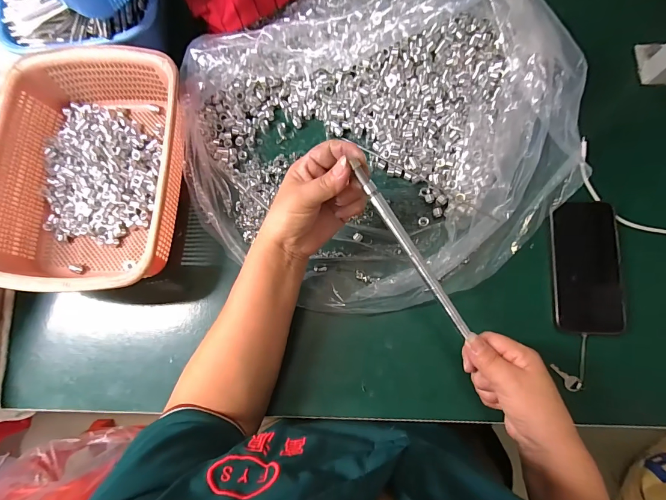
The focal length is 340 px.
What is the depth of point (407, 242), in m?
0.33
